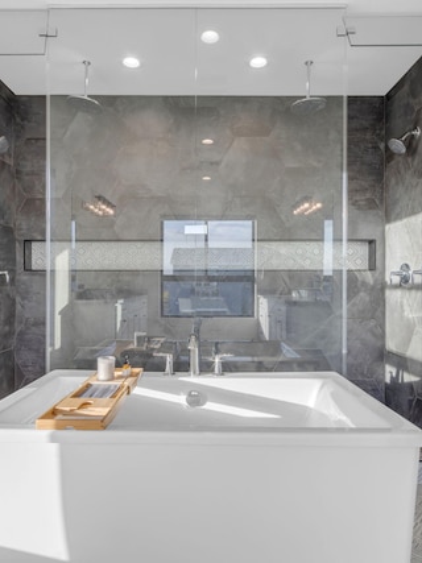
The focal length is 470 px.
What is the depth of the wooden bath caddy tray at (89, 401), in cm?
173.2
